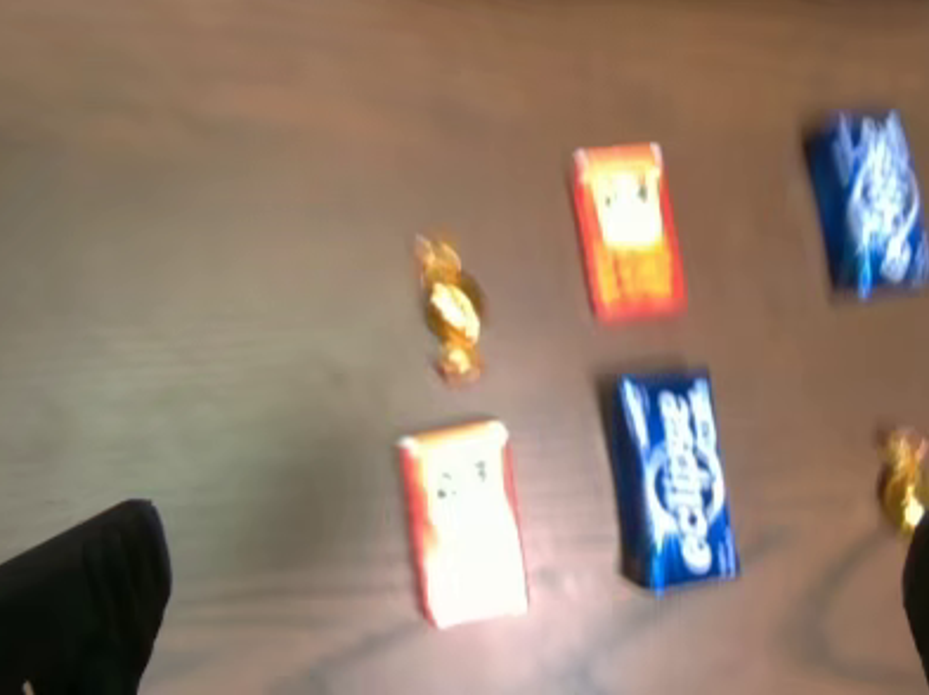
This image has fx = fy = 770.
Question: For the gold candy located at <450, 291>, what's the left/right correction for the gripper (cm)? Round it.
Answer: left by 4 centimeters

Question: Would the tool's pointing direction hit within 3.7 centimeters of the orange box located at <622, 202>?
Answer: no

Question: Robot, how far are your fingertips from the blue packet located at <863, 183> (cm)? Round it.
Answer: 31 centimeters

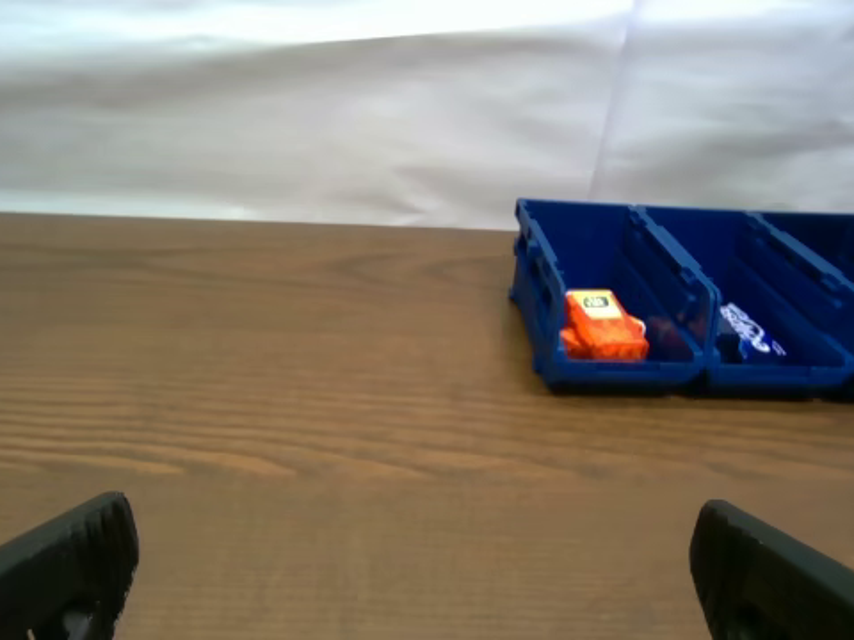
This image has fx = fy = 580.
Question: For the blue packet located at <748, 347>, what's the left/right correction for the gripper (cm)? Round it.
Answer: right by 22 centimeters

